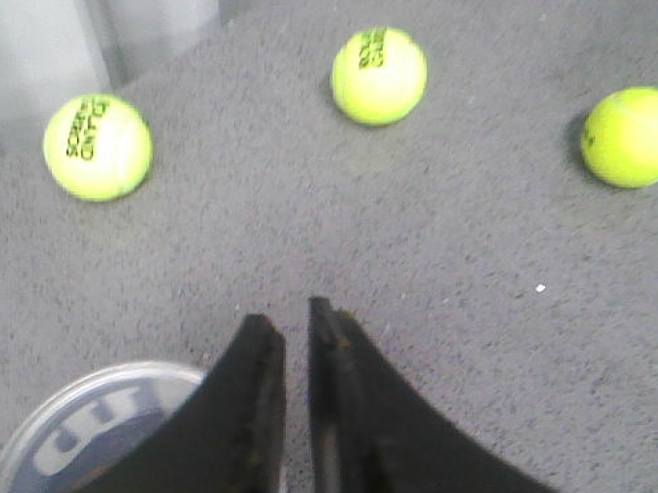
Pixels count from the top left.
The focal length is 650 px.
more remote of the spot at [379, 298] and the spot at [554, 3]: the spot at [554, 3]
camera depth of the spot at [7, 214]: 429 mm
farther item, the spot at [564, 189] vs the spot at [570, 370]: the spot at [564, 189]
